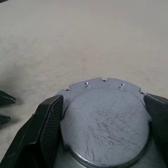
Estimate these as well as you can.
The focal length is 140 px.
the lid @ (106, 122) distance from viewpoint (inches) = 3.4
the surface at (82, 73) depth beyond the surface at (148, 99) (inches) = 3.8
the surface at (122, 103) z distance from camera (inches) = 3.8
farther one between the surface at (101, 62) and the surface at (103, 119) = surface at (101, 62)
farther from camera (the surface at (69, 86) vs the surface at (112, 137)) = surface at (69, 86)
